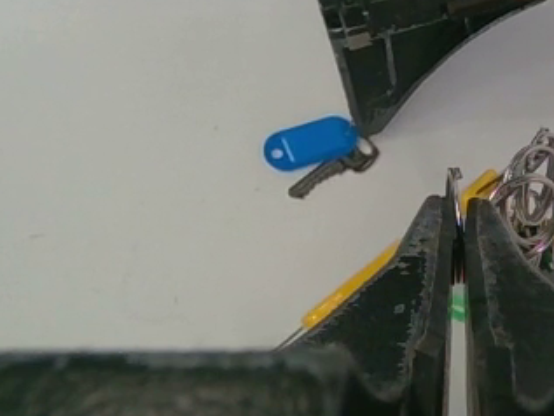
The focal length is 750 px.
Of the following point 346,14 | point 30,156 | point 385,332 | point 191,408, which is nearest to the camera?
point 191,408

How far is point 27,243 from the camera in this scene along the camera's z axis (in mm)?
353

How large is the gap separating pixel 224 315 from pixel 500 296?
0.267m

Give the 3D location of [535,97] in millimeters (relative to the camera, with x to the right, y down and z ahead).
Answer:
(153, -65, 427)

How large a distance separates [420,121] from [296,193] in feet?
0.273

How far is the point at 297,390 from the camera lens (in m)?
0.035

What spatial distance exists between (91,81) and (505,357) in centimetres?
34.1

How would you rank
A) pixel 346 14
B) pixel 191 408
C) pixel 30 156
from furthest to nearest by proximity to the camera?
1. pixel 30 156
2. pixel 346 14
3. pixel 191 408

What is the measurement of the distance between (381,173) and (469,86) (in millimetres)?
82

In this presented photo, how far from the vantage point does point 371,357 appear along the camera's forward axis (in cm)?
7.6

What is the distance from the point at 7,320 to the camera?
0.339 meters

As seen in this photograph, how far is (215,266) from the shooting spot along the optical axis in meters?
0.360

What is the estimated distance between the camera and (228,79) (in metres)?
0.398

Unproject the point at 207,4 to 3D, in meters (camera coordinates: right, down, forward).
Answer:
(-0.036, -0.109, 0.414)

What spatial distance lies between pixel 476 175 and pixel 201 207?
14.4 centimetres

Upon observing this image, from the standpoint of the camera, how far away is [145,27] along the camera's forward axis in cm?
40.3

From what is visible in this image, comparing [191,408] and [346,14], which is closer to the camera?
[191,408]

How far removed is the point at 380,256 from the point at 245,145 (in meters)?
0.086

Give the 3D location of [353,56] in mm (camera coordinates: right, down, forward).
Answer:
(34, -67, 335)

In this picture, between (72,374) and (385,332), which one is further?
(385,332)

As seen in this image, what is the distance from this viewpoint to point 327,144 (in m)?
0.387

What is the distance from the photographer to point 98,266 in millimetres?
353
